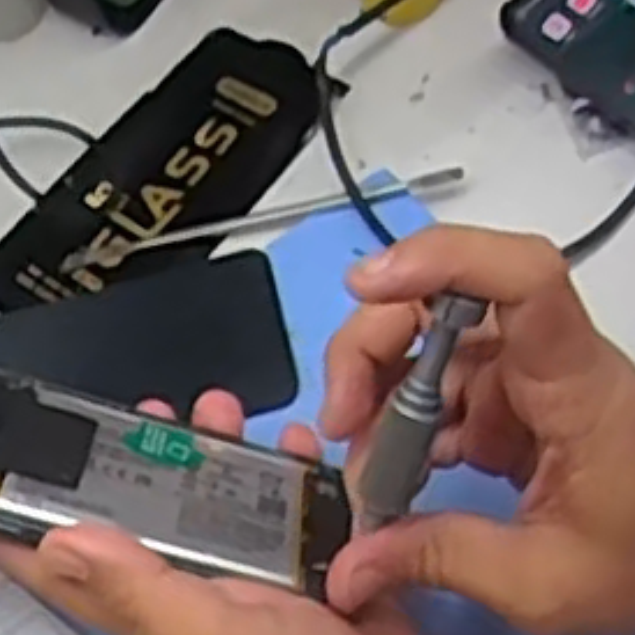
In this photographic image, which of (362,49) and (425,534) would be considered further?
(362,49)

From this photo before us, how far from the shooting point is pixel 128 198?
563 millimetres

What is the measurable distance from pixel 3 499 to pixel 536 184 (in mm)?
261

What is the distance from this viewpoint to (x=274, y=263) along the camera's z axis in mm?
528

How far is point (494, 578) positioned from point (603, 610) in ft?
0.105

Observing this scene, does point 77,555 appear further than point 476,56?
No

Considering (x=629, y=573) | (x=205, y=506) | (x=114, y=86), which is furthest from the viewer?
(x=114, y=86)

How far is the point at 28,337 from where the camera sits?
535 mm

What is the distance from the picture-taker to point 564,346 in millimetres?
346

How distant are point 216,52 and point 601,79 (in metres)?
0.170

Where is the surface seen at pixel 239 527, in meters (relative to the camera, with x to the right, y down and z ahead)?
(-0.024, 0.064, 0.410)

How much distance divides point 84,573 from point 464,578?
4.16 inches

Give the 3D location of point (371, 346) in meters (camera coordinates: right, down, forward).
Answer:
(0.016, 0.008, 0.383)

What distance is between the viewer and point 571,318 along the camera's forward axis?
345 millimetres

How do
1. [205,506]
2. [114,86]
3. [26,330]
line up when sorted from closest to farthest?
[205,506]
[26,330]
[114,86]

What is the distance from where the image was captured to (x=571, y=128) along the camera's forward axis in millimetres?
552

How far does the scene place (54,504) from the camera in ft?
1.291

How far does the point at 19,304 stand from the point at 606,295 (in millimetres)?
242

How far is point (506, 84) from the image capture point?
0.561 metres

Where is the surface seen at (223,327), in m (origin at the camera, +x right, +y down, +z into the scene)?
(-0.036, 0.004, 0.523)

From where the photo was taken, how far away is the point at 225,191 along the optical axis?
0.559m

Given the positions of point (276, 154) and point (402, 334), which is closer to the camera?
point (402, 334)

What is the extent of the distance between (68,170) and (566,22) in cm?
21.3
